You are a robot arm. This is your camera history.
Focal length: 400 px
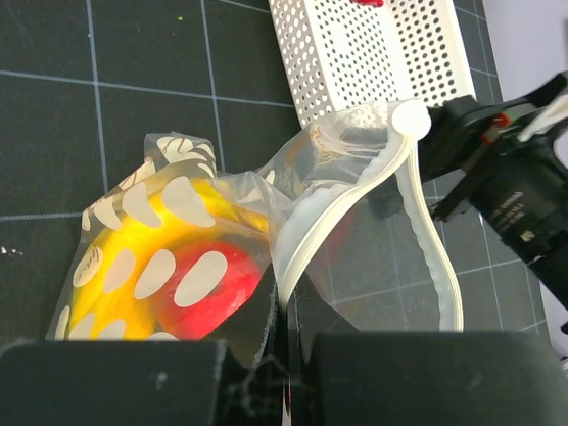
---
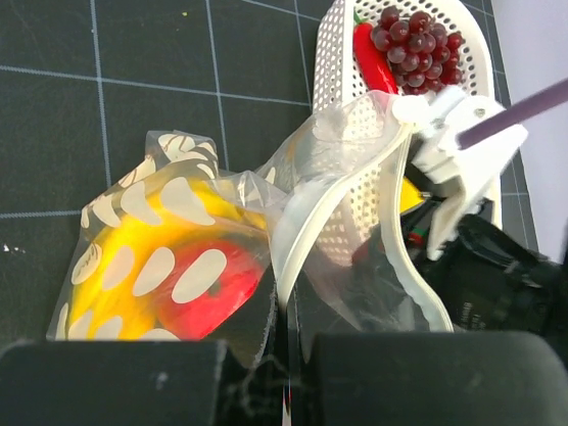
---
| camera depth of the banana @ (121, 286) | 25 cm |
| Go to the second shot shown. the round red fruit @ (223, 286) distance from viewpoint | 26 cm |
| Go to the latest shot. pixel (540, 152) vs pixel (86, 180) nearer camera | Pixel (86, 180) |
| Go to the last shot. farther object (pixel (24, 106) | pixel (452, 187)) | Pixel (24, 106) |
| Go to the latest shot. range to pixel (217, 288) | 26 cm |
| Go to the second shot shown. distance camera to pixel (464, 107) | 18 cm |
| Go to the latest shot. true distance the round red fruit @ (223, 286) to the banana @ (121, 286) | 6 cm |
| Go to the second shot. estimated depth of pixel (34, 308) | 28 cm |
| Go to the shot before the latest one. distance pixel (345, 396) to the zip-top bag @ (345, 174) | 13 cm |
